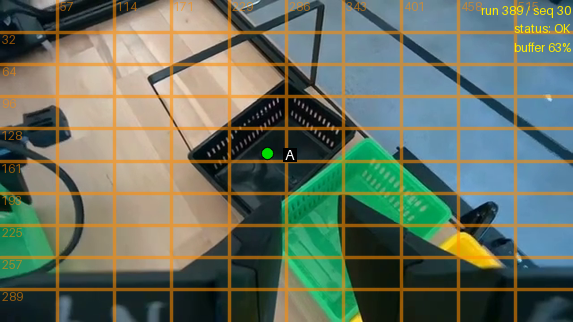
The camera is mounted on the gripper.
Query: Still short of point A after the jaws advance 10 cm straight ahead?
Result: Yes
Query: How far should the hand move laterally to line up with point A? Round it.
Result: 4 cm to the left
